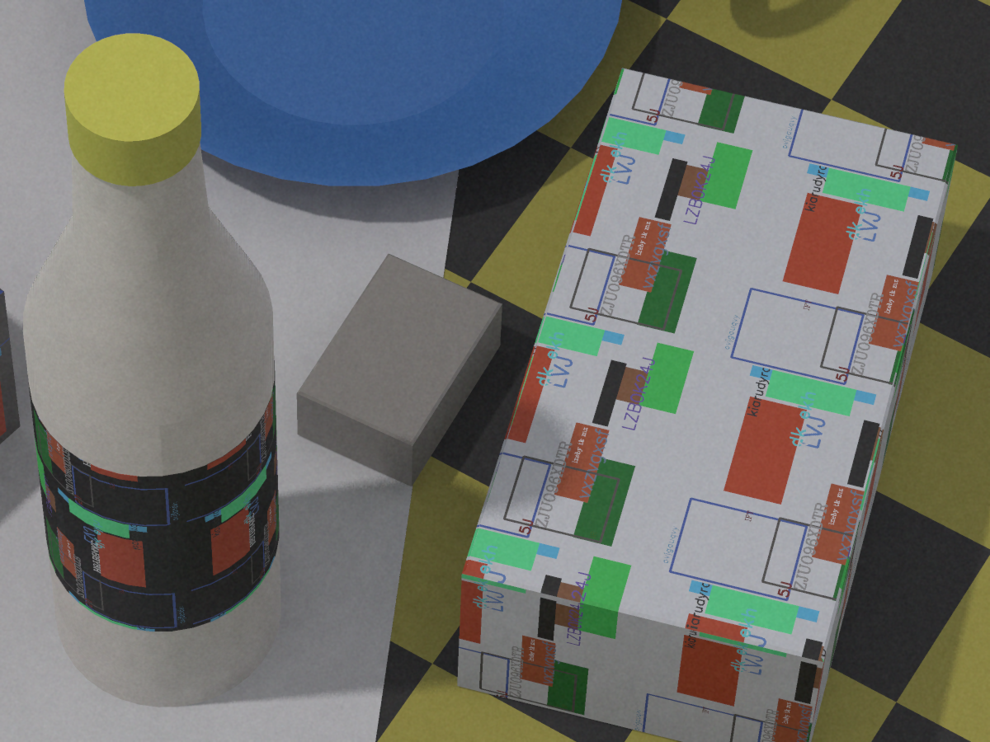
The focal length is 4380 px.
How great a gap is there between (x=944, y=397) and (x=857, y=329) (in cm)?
7.0

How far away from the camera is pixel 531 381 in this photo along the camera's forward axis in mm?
1137

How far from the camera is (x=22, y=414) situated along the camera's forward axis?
1.198 m

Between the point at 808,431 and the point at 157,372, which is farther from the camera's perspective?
the point at 808,431

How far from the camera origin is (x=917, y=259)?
45.73 inches

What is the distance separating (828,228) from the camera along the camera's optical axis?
116.6 centimetres

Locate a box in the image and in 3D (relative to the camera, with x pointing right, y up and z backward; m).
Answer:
(704,417), at (0.054, -0.012, -1.133)

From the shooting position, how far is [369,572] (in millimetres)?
1173

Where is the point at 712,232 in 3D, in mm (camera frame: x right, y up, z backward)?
(58, 37, -1165)

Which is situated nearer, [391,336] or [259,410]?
[259,410]

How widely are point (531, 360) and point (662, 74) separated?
157 mm

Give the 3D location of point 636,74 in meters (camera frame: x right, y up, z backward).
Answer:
(0.039, 0.081, -1.193)

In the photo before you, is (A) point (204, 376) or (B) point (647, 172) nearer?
(A) point (204, 376)

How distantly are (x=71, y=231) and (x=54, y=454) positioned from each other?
72 mm

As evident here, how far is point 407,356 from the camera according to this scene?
118.5cm

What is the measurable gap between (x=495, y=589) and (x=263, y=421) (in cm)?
8.3

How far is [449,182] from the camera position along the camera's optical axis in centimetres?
124.4

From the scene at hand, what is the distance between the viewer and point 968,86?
1.269m
